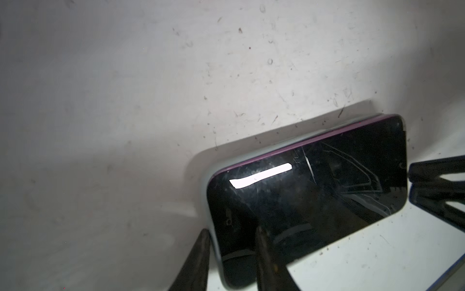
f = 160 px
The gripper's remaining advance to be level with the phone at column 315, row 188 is 1.7 cm.
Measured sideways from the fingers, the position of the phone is 5.4 cm to the right.
